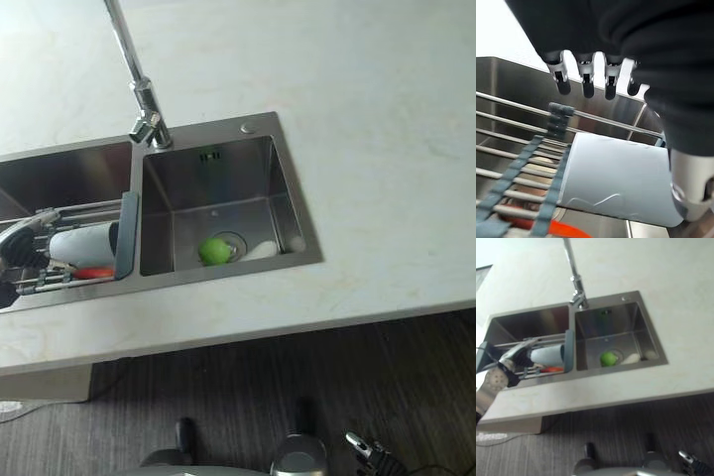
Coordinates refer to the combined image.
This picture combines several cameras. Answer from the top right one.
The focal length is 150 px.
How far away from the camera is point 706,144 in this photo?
0.192 ft

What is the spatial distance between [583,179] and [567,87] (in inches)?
4.12

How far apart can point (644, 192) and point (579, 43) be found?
11.8 cm

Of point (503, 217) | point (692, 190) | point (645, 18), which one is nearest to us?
point (645, 18)

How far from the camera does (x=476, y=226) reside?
0.259ft

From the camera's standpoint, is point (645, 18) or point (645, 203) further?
point (645, 203)

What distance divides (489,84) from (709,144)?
0.429 metres

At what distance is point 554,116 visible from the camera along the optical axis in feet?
0.666

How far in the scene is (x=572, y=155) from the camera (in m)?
0.110

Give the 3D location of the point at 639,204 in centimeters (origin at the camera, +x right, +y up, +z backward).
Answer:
(3.5, -6.9, -11.9)

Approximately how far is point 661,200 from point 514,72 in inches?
15.42

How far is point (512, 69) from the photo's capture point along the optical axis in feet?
1.246

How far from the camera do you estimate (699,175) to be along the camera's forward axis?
6.7 cm

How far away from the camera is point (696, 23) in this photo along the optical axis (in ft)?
0.143

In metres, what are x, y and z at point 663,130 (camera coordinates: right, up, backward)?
(0.034, -0.006, -0.074)

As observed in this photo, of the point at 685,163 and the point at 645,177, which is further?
the point at 645,177

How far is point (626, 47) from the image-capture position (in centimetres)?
6.4
